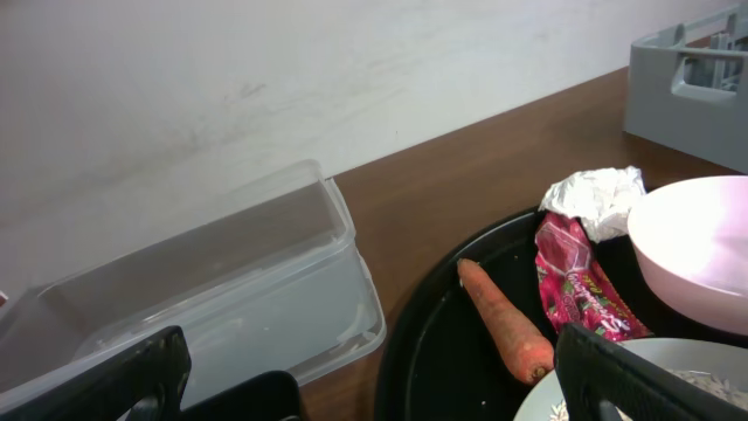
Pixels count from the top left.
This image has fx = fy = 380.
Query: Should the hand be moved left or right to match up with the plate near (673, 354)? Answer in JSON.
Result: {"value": "right"}
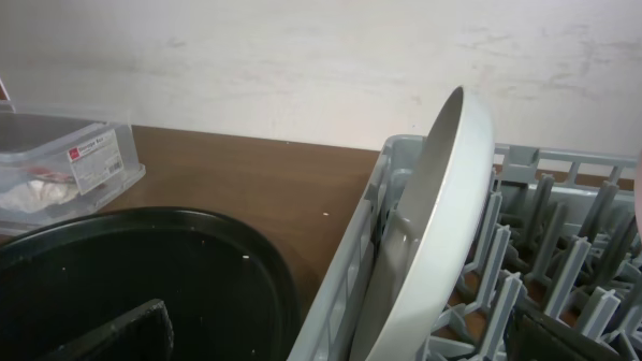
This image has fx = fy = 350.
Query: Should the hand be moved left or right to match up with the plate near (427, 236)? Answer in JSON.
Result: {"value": "right"}
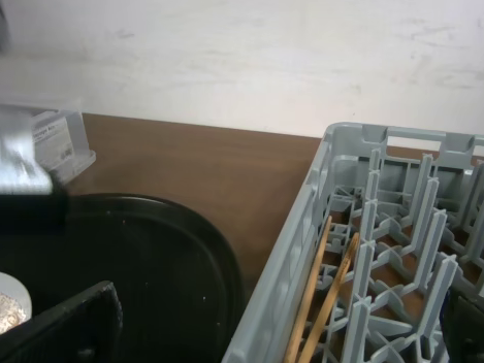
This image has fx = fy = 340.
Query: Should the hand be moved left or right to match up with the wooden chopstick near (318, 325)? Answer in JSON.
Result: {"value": "right"}
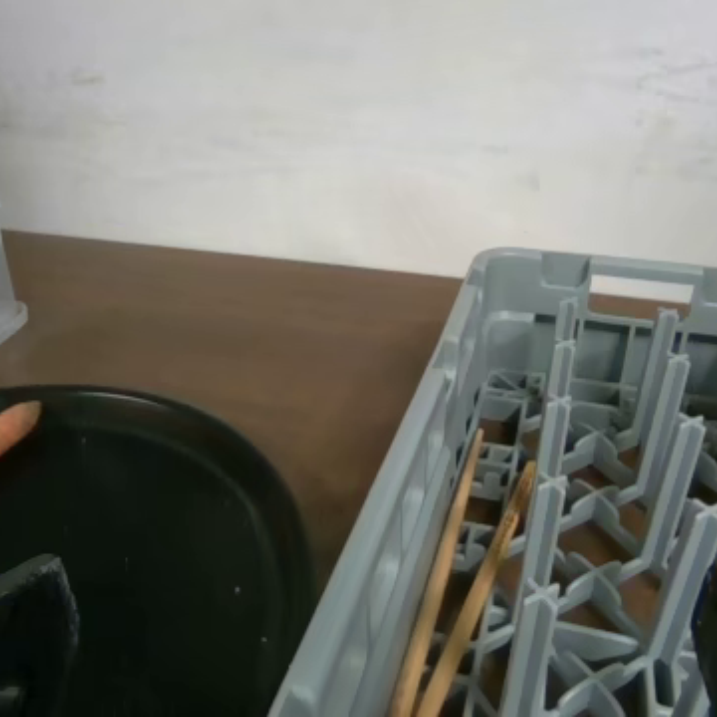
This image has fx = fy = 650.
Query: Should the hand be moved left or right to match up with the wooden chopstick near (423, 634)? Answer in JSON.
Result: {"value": "right"}
